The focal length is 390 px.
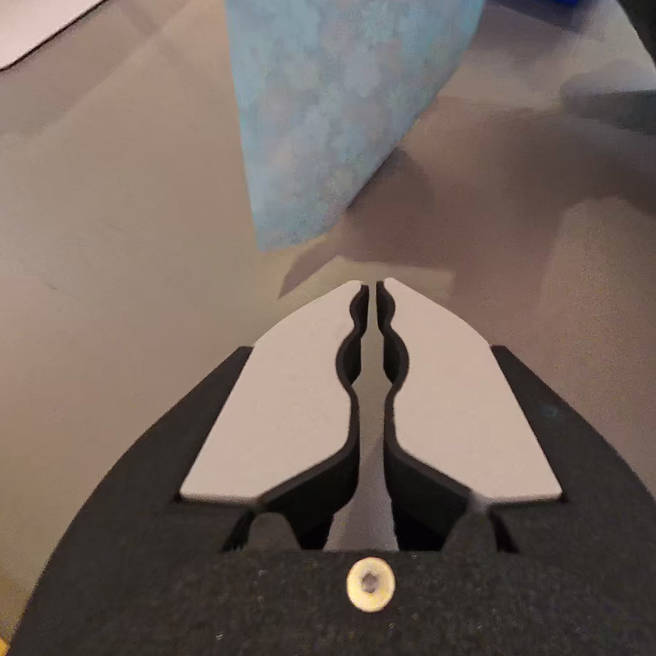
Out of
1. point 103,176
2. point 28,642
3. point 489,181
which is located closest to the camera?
point 28,642

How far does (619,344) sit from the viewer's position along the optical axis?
0.221 metres

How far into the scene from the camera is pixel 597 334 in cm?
22.5

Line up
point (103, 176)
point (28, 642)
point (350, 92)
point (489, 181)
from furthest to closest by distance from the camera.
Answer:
point (103, 176) > point (489, 181) > point (350, 92) > point (28, 642)

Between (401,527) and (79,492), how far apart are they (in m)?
0.169

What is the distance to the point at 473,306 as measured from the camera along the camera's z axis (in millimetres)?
238

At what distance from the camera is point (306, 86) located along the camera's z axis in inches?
7.31

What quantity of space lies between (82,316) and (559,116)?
36.6 centimetres

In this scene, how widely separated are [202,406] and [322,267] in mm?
182

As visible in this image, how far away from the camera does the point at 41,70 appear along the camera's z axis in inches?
12.88

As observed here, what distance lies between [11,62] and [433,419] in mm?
426

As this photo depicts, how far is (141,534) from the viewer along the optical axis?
0.207 ft

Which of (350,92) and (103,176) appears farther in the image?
(103,176)

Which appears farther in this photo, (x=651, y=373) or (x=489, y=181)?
(x=489, y=181)

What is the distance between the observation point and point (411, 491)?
7.1 centimetres

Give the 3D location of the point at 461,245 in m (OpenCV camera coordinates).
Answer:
(0.092, -0.056, 0.252)

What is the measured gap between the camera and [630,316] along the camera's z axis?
8.88 inches

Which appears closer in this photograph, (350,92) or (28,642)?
(28,642)

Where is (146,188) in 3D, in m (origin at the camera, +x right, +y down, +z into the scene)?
(-0.122, -0.098, 0.285)

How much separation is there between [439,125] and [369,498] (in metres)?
0.266

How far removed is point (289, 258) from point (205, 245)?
55 mm

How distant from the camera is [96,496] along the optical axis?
0.228 feet

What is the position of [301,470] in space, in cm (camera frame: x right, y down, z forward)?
(-0.4, 2.4, 6.9)
